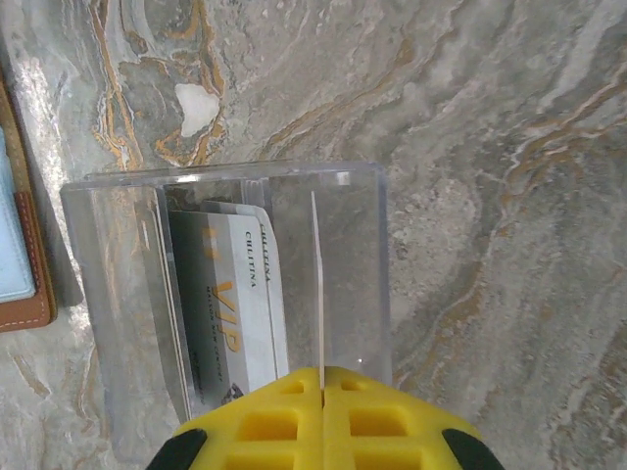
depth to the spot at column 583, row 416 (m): 0.20
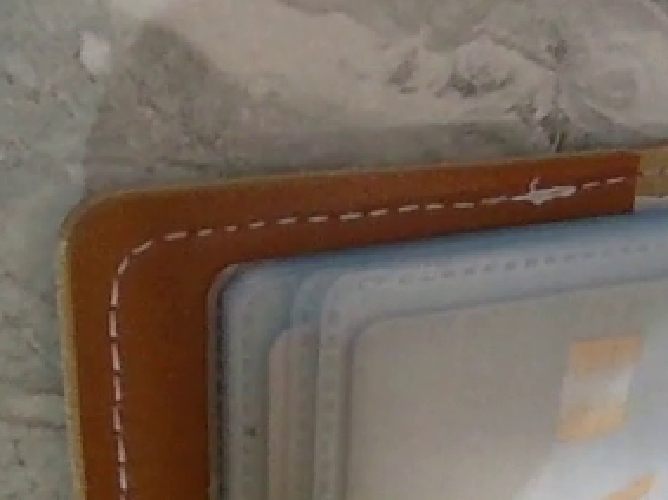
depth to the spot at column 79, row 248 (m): 0.07
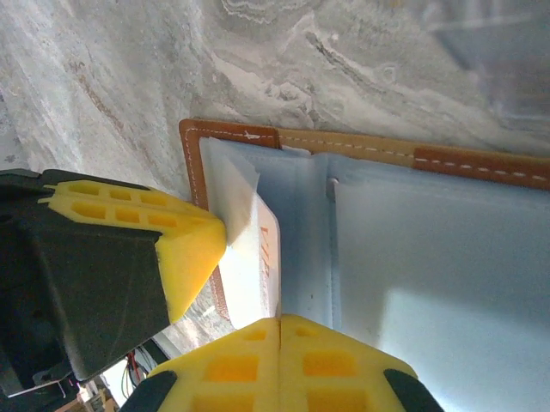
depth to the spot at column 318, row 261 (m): 0.11
